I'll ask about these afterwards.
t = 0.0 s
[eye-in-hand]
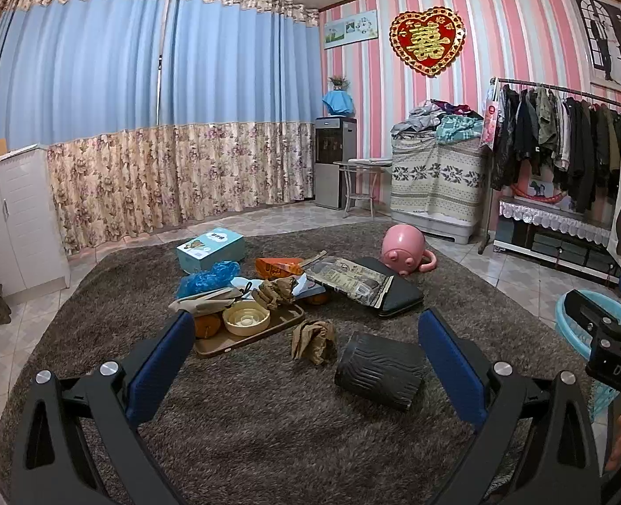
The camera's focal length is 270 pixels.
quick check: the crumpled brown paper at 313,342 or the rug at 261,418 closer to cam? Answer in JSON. {"result": "rug"}
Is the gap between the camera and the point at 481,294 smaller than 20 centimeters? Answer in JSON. {"result": false}
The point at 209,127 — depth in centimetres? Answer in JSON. {"result_cm": 221.0}
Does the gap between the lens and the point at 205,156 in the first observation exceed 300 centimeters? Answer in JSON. {"result": false}
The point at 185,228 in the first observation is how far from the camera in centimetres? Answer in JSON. {"result_cm": 232.0}
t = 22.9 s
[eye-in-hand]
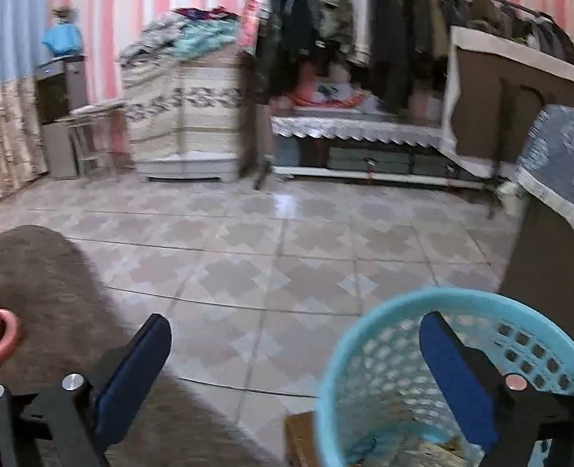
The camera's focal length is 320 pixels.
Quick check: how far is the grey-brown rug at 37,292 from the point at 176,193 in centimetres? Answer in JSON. {"result_cm": 161.8}
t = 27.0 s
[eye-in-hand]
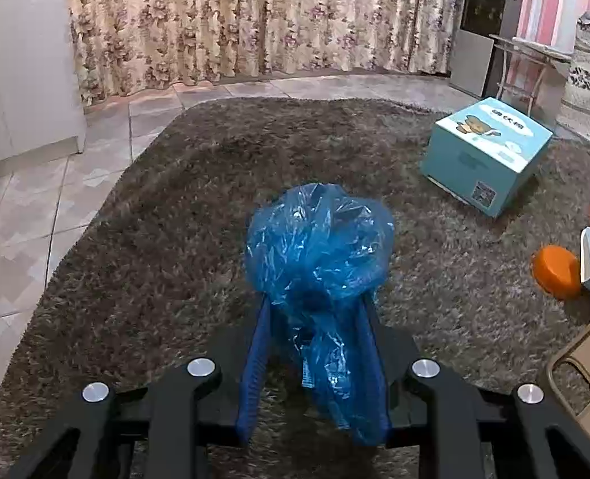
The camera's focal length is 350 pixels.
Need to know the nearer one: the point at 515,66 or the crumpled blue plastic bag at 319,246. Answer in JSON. {"result": "crumpled blue plastic bag at 319,246"}
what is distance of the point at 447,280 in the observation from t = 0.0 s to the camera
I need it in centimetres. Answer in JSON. {"result_cm": 41.5}
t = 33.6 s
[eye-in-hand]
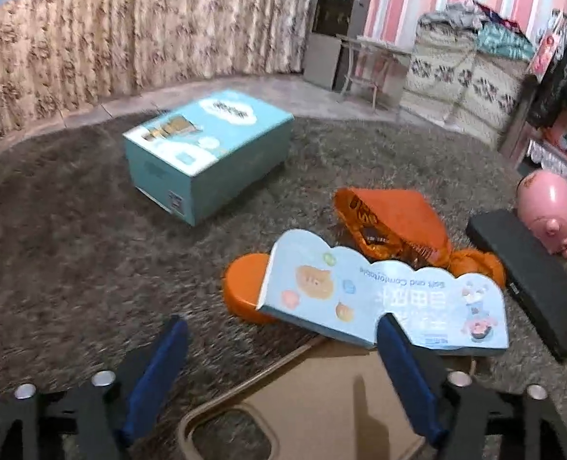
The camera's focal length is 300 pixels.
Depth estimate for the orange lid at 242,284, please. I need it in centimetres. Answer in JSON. {"result_cm": 14.9}
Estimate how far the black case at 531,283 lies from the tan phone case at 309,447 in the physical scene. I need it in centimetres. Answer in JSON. {"result_cm": 20.8}
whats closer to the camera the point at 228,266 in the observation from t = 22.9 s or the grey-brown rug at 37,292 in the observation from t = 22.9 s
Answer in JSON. {"result": "grey-brown rug at 37,292 in the observation from t = 22.9 s"}
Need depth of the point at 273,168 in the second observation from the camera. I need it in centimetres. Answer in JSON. {"result_cm": 210.8}
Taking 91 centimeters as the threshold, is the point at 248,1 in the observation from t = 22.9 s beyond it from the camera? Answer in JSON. {"result": true}
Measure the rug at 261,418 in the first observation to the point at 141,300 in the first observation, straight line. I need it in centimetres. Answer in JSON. {"result_cm": 27.6}
